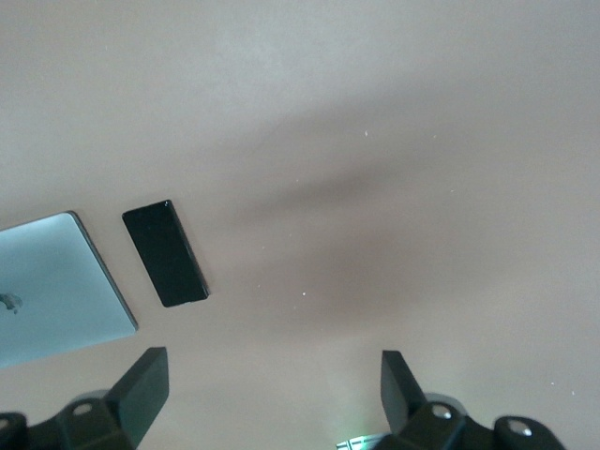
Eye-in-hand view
Comparing the point at <269, 273> with the point at <140, 68>, the nearer to the camera is the point at <140, 68>.
